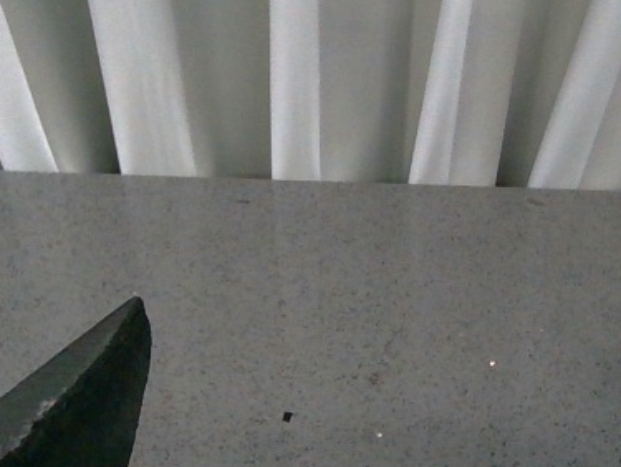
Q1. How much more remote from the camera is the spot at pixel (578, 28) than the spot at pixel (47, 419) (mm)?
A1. 467

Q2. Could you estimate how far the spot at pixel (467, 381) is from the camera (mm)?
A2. 443

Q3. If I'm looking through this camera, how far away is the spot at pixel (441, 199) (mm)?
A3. 621

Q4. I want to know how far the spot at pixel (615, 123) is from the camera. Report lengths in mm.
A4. 586

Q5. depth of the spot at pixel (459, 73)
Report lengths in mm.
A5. 553

